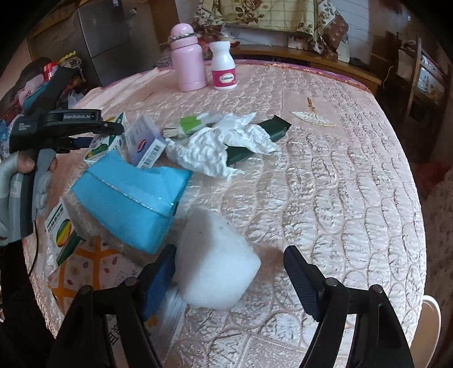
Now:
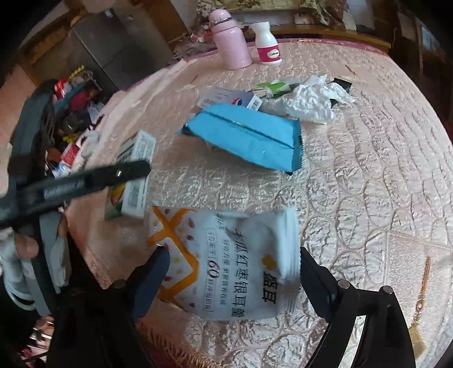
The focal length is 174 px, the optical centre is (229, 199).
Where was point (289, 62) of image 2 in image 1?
[243, 89]
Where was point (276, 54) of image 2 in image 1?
[229, 79]
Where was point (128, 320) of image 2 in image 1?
on the gripper
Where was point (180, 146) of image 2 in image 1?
hidden
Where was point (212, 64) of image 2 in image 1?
[174, 81]
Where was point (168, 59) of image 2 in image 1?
[156, 61]
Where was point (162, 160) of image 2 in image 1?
hidden
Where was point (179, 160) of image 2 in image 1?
hidden
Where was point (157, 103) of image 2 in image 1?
[109, 117]
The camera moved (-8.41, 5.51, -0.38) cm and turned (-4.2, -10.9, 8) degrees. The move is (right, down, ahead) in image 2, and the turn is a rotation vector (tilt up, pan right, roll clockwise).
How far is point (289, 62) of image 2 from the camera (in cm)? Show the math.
Same point in image 1: (243, 89)
Lens distortion: too large to triangulate
Depth by eye ≈ 28.0 cm
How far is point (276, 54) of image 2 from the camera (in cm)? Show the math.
Same point in image 1: (229, 79)
Lens distortion: too large to triangulate
Depth by eye ≈ 27.0 cm
